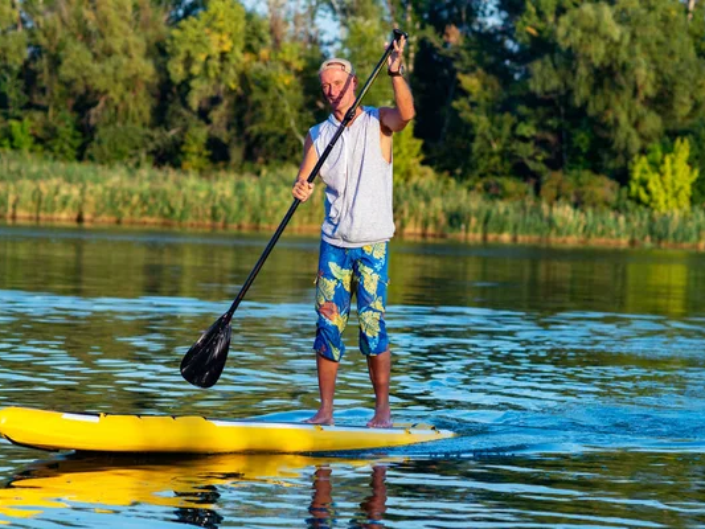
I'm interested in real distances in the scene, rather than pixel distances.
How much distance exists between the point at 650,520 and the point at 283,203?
1660 inches

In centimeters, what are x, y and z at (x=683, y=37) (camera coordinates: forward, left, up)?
(6537, -1313, 901)

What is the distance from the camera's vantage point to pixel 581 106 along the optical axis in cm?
6542

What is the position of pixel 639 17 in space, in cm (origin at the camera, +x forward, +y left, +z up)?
(6411, -1118, 961)

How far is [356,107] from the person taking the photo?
9719 mm

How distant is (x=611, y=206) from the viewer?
61.9m

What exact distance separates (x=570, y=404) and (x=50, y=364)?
163 inches

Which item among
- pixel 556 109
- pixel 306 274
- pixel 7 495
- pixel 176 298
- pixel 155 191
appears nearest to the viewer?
pixel 7 495

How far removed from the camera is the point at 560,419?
1086 centimetres

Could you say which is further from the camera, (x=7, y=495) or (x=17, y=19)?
(x=17, y=19)

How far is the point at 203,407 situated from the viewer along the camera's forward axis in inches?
429

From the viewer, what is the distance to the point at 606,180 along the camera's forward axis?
207 feet

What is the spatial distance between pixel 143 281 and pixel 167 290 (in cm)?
188

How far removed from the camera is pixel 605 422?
10.8 m

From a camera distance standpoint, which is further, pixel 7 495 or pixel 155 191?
pixel 155 191

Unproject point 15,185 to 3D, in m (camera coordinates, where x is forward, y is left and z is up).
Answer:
(48.61, 9.98, 2.33)

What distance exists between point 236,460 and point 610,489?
2085mm

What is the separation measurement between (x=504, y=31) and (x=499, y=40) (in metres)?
0.58

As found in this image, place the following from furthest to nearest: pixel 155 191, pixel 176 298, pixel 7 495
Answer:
pixel 155 191
pixel 176 298
pixel 7 495

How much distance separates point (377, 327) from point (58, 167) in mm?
44740

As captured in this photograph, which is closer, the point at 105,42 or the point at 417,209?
the point at 417,209

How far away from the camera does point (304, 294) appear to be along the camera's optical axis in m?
23.1

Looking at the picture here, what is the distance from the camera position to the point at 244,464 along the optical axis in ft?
29.5
